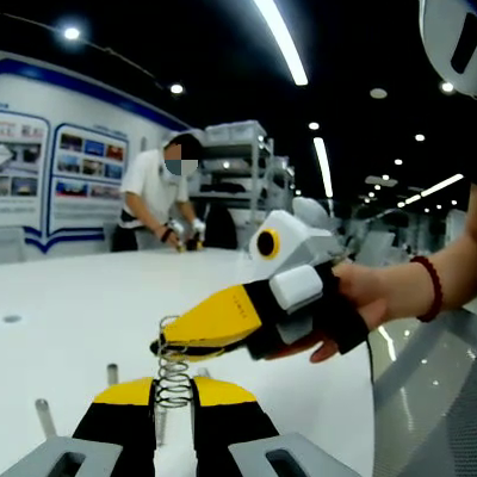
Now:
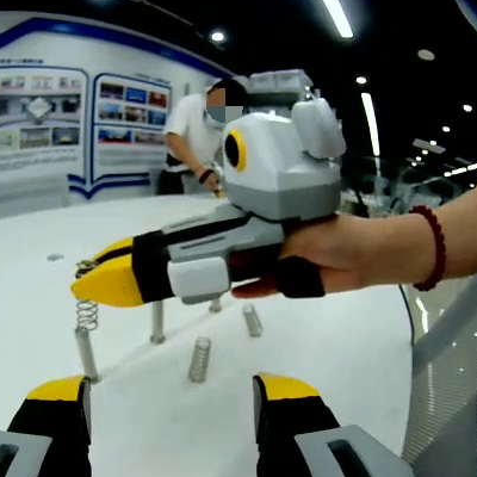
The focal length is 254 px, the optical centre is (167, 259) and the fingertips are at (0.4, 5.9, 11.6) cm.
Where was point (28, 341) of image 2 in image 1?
out of view
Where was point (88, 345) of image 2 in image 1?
[49, 417]
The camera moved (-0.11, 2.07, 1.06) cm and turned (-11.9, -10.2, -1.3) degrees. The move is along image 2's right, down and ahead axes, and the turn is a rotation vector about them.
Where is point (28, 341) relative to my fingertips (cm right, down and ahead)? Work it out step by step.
In image 1: out of view, so can't triangulate
Depth ~ 24.4 cm
Right of the camera ~ -15.7 cm
Down from the camera ~ 9.3 cm
Offset = (right, down, depth) - fingertips = (-15.7, 9.3, 24.4) - (0.4, 5.9, 11.6) = (-16.1, 3.4, 12.8) cm
Between the fingers? no
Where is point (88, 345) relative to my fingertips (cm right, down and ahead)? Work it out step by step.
In image 1: (49, 417)
Lens distortion: too large to triangulate
Depth ~ 18.7 cm
Right of the camera ~ -6.2 cm
Down from the camera ~ 6.8 cm
Offset = (right, down, depth) - fingertips = (-6.2, 6.8, 18.7) - (0.4, 5.9, 11.6) = (-6.6, 0.9, 7.1) cm
Between the fingers? no
